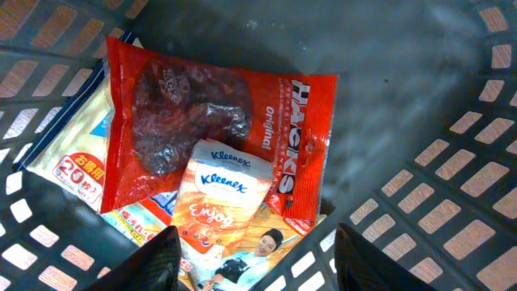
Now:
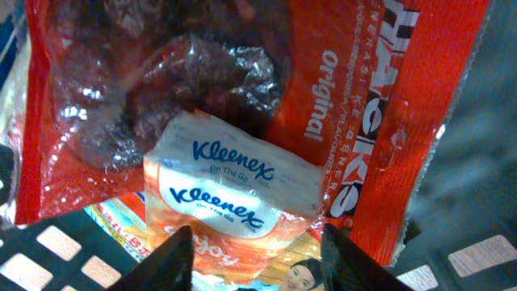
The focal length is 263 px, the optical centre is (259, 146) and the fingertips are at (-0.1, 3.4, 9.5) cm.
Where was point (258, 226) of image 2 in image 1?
[244, 192]
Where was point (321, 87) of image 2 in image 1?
[267, 123]
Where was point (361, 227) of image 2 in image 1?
[297, 200]
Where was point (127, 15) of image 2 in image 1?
[173, 94]
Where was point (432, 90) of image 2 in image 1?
[320, 122]
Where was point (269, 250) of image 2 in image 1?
[251, 208]
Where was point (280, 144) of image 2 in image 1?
[250, 152]
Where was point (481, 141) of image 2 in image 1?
[354, 149]
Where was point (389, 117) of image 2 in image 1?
[303, 137]
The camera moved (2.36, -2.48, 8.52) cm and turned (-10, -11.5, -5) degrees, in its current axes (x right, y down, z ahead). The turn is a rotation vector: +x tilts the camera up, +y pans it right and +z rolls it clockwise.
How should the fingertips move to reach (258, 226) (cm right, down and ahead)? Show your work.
Same point in image 1: (244, 192)
Lens distortion: small
Without the rotation = (244, 192) rotated by (10, 11.5, 5) degrees = (295, 147)
Shift in y = 147 - 226 = -79 px
Pixels from centre = 147 - 146 = 1 px
Depth = (focal length * move down - pixels from centre * move ahead) / shift = (263 * (-2.48) - 1 * 8.52) / (-79) = (-652.24 - 8.52) / (-79) = -660.76 / (-79) = 8.4 cm
Right of the camera = (x - centre x) * depth / focal length = (258 - 259) * 8.4 / 263 = 0.0 cm
Down from the camera = (y - centre y) * depth / focal length = (226 - 146) * 8.4 / 263 = 2.6 cm
From the fingertips = (right, down, depth) - fingertips = (0.0, 2.6, 8.4) - (-0.1, 3.4, 9.5) = (0.1, -0.8, -1.1) cm
Would closing now pinch that exact spot? maybe
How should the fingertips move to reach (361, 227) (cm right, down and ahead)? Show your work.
Same point in image 1: (297, 200)
Lens distortion: small
Without the rotation = (297, 200) rotated by (10, 11.5, 5) degrees = (349, 160)
Shift in y = 160 - 227 = -67 px
Pixels from centre = 160 - 146 = 14 px
Depth = (focal length * move down - pixels from centre * move ahead) / shift = (263 * (-2.48) - 14 * 8.52) / (-67) = (-652.24 - 119.28) / (-67) = -771.52 / (-67) = 11.5 cm
Right of the camera = (x - centre x) * depth / focal length = (361 - 259) * 11.5 / 263 = 4.5 cm
Down from the camera = (y - centre y) * depth / focal length = (227 - 146) * 11.5 / 263 = 3.5 cm
From the fingertips = (right, down, depth) - fingertips = (4.5, 3.5, 11.5) - (-0.1, 3.4, 9.5) = (4.6, 0.1, 2.0) cm
Would closing now pinch that exact spot? no
